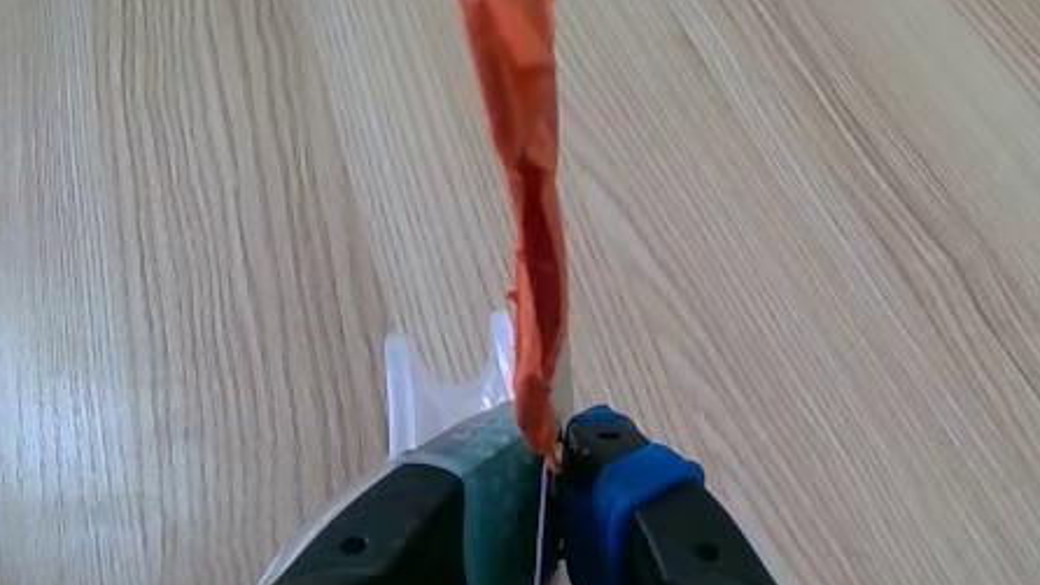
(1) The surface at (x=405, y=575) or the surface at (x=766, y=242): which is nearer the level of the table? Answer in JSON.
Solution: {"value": "surface at (x=766, y=242)"}
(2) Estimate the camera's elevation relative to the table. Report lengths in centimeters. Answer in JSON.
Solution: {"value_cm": 24.0}
